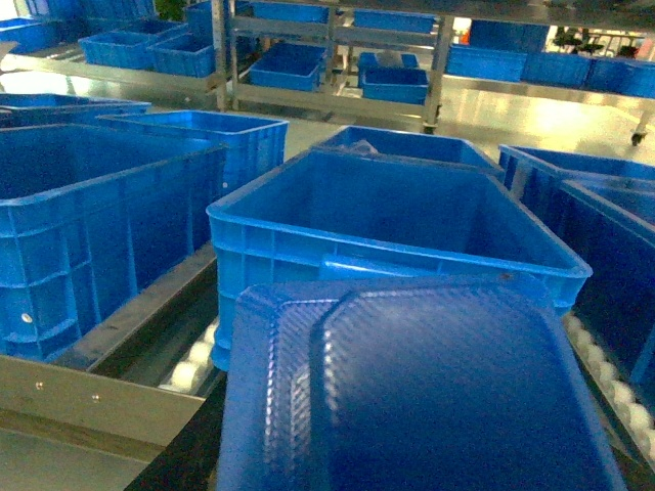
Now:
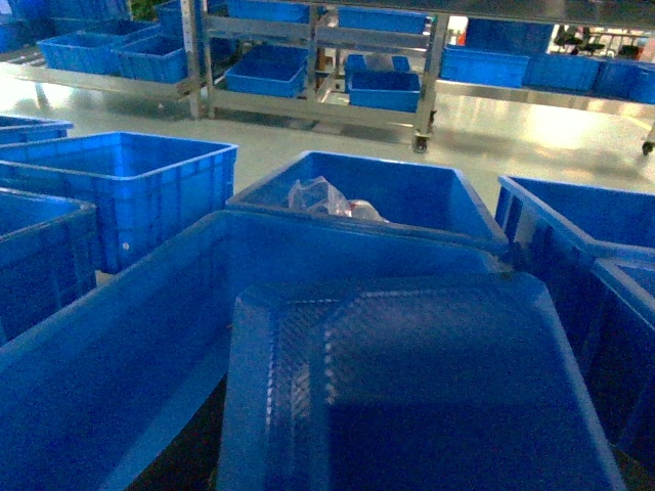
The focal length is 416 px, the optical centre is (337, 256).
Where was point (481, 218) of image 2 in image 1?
[486, 162]
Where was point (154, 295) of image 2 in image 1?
[287, 187]
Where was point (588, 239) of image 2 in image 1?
[559, 169]
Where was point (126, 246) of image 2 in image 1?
[225, 184]
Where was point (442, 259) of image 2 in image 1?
[460, 181]
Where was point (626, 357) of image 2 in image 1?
[579, 232]
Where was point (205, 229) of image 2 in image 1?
[304, 157]
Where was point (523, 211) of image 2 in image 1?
[517, 165]
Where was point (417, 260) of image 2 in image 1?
[443, 182]
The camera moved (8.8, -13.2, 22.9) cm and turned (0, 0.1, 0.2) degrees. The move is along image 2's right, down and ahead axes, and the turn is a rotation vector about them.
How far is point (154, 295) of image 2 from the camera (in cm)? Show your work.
In image 1: (287, 187)
Lens distortion: small
Corrected for the turn = (287, 187) rotated by (0, -0.1, -0.2) degrees = (286, 187)
Parallax in x = 286 - 154 = 132 px
Pixels from centre = 286 - 337 = -51 px
Depth = (focal length * move right - pixels from centre * move ahead) / parallax = (416 * 8.8 - (-51) * 22.9) / 132 = (3660.8 - (-1167.9)) / 132 = 4828.7 / 132 = 36.6 cm
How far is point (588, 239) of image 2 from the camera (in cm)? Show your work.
In image 1: (559, 169)
Lens distortion: small
Corrected for the turn = (559, 169) rotated by (0, -0.1, -0.2) degrees = (558, 168)
Parallax in y = 168 - 239 = -71 px
Pixels from centre = 168 - 256 = -88 px
Depth = (focal length * move down - pixels from centre * move ahead) / parallax = (416 * (-13.2) - (-88) * 22.9) / (-71) = (-5491.2 - (-2015.2)) / (-71) = -3476 / (-71) = 49.0 cm
